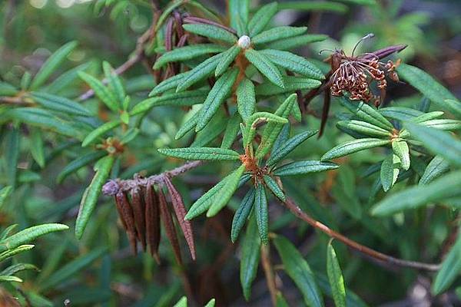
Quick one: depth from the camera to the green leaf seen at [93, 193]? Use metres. 0.404 metres.
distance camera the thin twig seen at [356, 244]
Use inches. 15.8 inches.
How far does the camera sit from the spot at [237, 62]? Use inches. 15.7 inches.
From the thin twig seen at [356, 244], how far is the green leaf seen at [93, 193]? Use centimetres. 12.1 centimetres.
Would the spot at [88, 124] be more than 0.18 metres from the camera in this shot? Yes.
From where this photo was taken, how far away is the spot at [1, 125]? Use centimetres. 46.0 centimetres.
